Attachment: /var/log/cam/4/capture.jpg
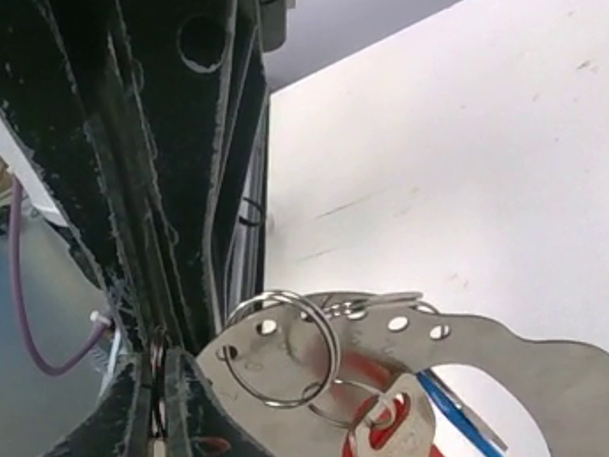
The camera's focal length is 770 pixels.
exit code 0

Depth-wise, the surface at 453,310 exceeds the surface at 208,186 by 351 mm.
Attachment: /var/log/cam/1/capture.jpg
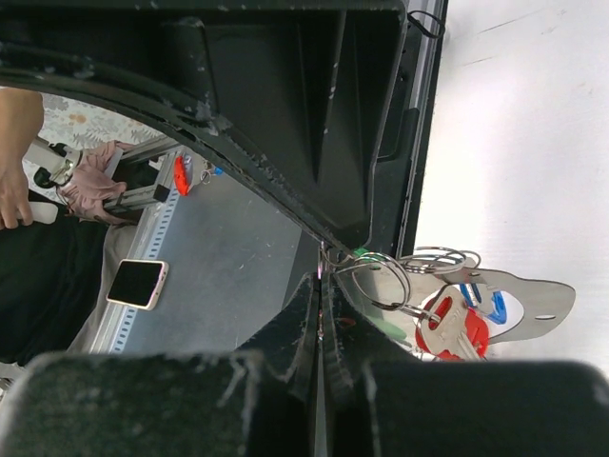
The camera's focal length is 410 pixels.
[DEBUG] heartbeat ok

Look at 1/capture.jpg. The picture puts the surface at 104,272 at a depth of 954 mm.
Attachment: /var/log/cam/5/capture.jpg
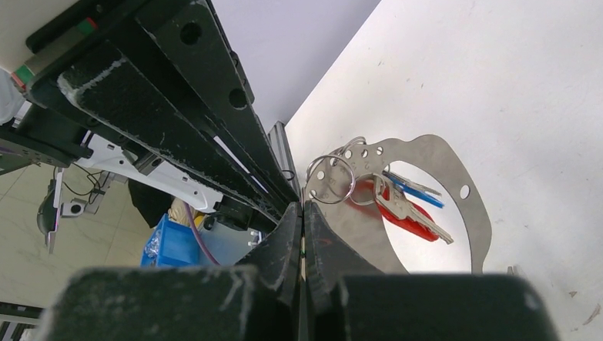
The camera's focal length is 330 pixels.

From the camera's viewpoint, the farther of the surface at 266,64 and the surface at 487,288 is the surface at 266,64.
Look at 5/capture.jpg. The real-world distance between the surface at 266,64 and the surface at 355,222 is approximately 651 mm.
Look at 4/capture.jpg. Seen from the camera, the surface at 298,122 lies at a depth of 717 mm.
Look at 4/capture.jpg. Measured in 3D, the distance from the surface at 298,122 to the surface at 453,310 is 289 mm.
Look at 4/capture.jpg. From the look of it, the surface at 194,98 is 127 mm from the camera.
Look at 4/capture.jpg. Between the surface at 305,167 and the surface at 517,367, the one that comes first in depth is the surface at 517,367.
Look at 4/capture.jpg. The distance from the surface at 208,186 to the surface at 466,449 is 324 mm.
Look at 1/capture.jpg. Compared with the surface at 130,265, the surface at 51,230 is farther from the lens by 202 mm.
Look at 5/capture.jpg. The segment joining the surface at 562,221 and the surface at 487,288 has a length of 297 mm.
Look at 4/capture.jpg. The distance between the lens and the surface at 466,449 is 417 mm.
